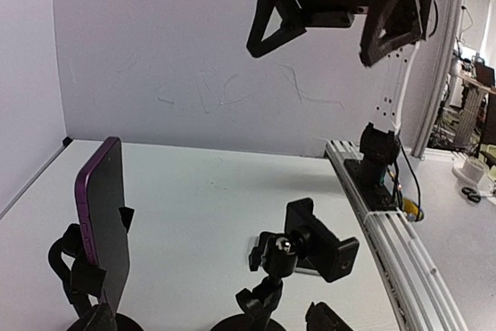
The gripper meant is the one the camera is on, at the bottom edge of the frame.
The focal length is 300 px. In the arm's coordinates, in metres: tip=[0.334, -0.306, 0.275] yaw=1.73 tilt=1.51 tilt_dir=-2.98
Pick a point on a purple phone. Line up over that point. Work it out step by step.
Purple phone: at (99, 189)
Spot straight below the gripper: below the picture
Error right in the picture ~ -0.069 m
Error up in the picture ~ 0.098 m
Picture right, in the arm's axes = (cos(yaw), sin(yaw)) = (cos(1.73), sin(1.73)) = (-0.159, 0.987)
Picture up, in the arm's axes = (-sin(yaw), cos(yaw)) = (-0.987, -0.159)
Move = error right * picture right + error up * picture up = -0.069 * (-0.159, 0.987) + 0.098 * (-0.987, -0.159) = (-0.086, -0.084) m
Goal = tip + move = (0.334, -0.306) + (-0.086, -0.084) = (0.248, -0.390) m
Distance to move = sqrt((-0.086)**2 + (-0.084)**2) = 0.120 m
Already lined up (within 0.02 m)? 0.120 >= 0.02, so no
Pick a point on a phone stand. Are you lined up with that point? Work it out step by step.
Phone stand: at (81, 280)
Spot straight below the gripper: below the picture
Error right in the picture ~ -0.086 m
Error up in the picture ~ 0.070 m
Picture right, in the arm's axes = (cos(yaw), sin(yaw)) = (cos(1.73), sin(1.73)) = (-0.159, 0.987)
Picture up, in the arm's axes = (-sin(yaw), cos(yaw)) = (-0.987, -0.159)
Move = error right * picture right + error up * picture up = -0.086 * (-0.159, 0.987) + 0.070 * (-0.987, -0.159) = (-0.055, -0.096) m
Goal = tip + move = (0.334, -0.306) + (-0.055, -0.096) = (0.279, -0.402) m
Distance to move = sqrt((-0.055)**2 + (-0.096)**2) = 0.111 m
Lined up (within 0.02 m)? 0.111 >= 0.02, so no
